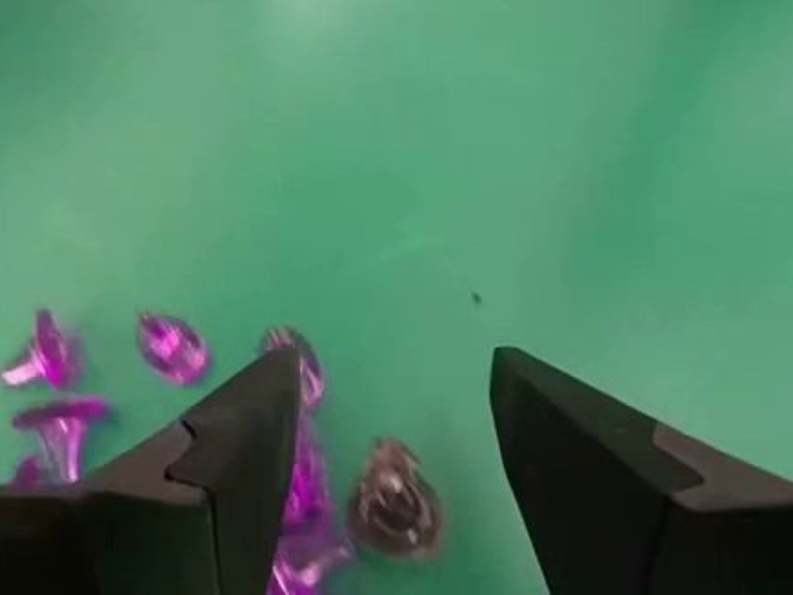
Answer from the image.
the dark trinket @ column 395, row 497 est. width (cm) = 2.0
